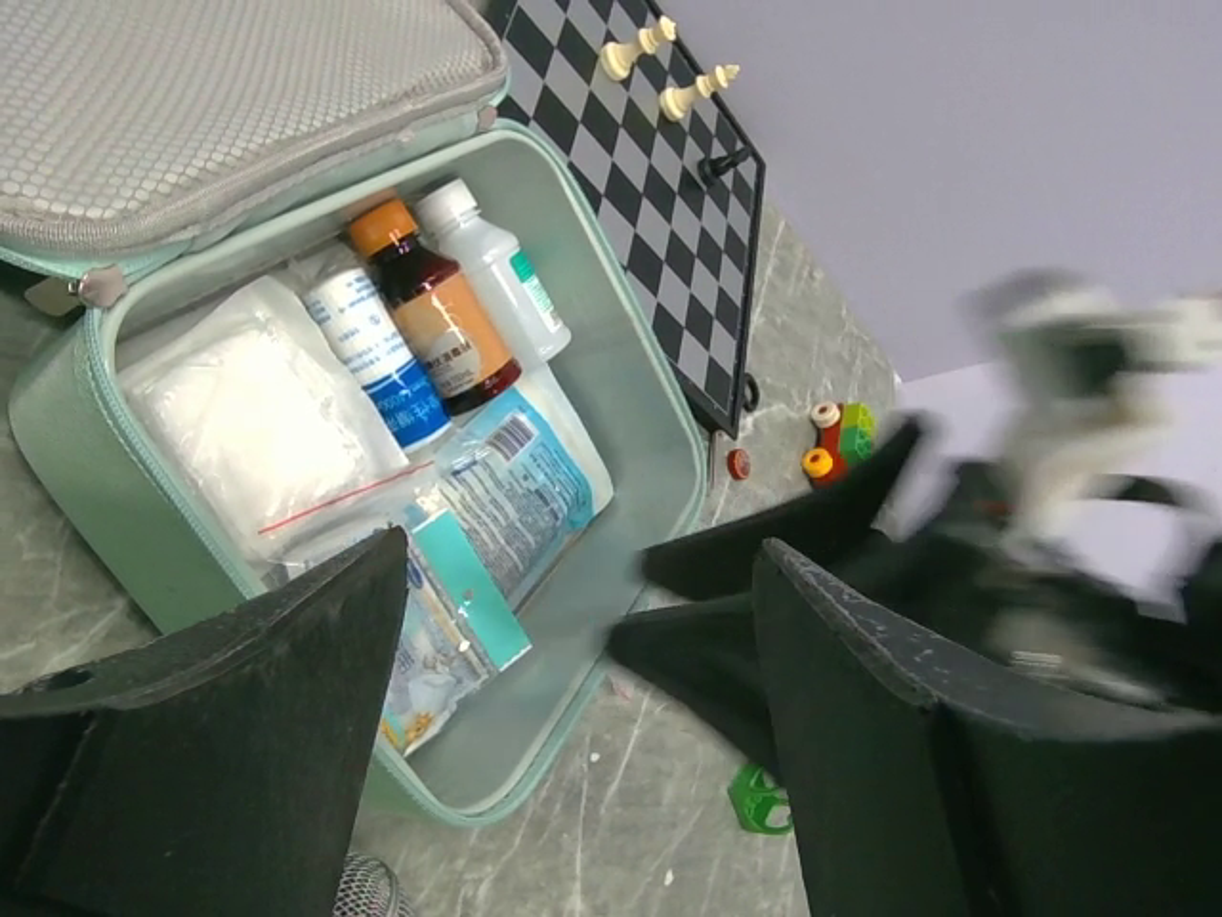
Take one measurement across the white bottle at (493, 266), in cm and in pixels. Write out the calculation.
Actual size ≈ 9.9 cm
Edge pixels: (437, 191), (556, 352)
Size in the image = √((556 - 437)² + (352 - 191)²) = 200 px
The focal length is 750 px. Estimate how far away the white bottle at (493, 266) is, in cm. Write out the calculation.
Depth = focal length × actual size / size in the image = 750 × 9.9 / 200 = 37.1 cm
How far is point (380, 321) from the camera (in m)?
0.33
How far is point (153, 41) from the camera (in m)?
0.23
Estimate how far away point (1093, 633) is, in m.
0.21
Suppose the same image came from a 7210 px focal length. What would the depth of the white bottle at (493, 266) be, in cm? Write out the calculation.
Depth = focal length × actual size / size in the image = 7210 × 9.9 / 200 = 356.9 cm
